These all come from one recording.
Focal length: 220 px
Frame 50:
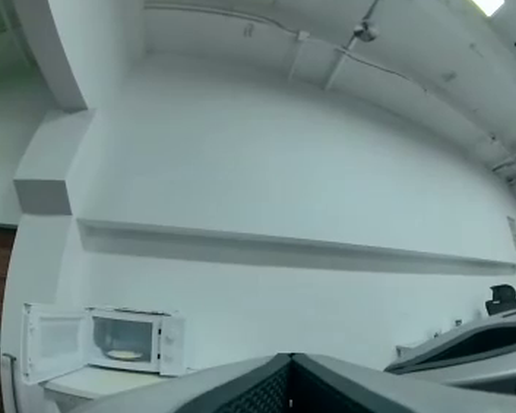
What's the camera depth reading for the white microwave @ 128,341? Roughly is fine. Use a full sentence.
The distance between the camera and the white microwave @ 128,341 comes out to 97 cm.
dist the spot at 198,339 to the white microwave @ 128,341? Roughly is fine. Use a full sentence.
The spot at 198,339 and the white microwave @ 128,341 are 38 cm apart.
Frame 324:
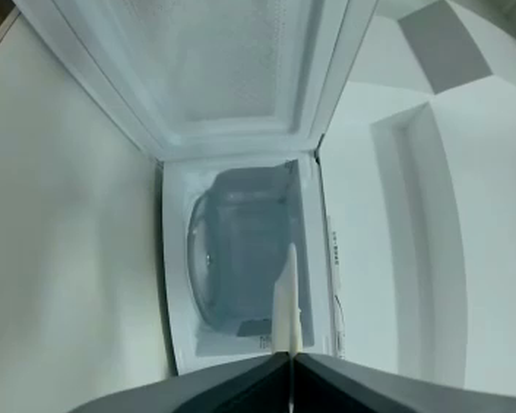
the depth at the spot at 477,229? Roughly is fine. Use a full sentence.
In this image, the depth of the spot at 477,229 is roughly 47 cm.
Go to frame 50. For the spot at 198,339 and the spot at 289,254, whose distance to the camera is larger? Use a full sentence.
Between the spot at 289,254 and the spot at 198,339, the one that lies farther from the camera is the spot at 289,254.
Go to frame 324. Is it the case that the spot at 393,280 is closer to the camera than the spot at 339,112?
yes
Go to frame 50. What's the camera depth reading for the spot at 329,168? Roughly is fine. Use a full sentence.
The camera is separated from the spot at 329,168 by 162 cm.
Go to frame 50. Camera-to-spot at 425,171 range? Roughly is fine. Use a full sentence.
The distance between the lens and the spot at 425,171 is 192 cm.
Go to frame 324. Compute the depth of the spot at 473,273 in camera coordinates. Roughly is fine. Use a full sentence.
The spot at 473,273 is at a depth of 44 cm.
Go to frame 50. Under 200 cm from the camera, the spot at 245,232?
yes
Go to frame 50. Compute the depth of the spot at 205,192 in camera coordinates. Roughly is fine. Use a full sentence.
The scene depth at the spot at 205,192 is 135 cm.
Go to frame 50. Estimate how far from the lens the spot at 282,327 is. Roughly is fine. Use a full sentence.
From the lens, the spot at 282,327 is about 121 cm away.
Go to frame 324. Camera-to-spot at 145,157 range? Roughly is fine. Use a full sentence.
The spot at 145,157 has a depth from the camera of 33 cm.
